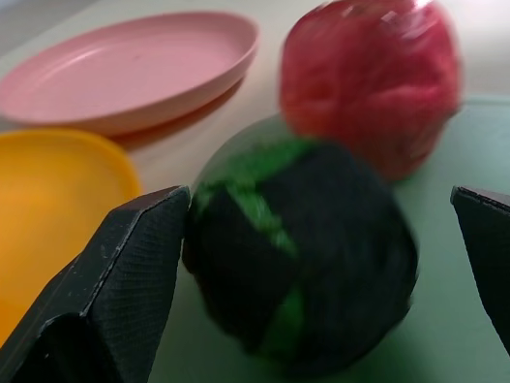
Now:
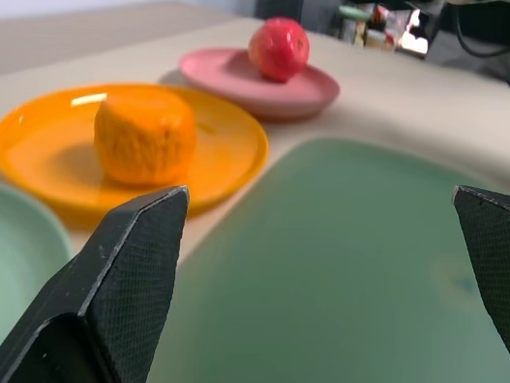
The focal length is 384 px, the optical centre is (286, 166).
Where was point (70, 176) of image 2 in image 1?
out of view
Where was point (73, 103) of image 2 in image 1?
out of view
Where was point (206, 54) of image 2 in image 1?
[58, 54]
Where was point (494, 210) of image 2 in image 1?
on the gripper
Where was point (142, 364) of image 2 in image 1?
on the gripper
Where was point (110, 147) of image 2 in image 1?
out of view
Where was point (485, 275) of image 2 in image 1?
on the gripper
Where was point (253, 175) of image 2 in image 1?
hidden
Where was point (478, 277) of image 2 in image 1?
on the gripper
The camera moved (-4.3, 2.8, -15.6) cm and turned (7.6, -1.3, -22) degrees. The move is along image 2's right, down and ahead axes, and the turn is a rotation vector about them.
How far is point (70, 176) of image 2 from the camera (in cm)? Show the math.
Match in image 1: out of view, so can't triangulate
Estimated depth ≈ 25.9 cm
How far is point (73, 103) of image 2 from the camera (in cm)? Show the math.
Match in image 1: out of view, so can't triangulate
Estimated depth ≈ 32.8 cm
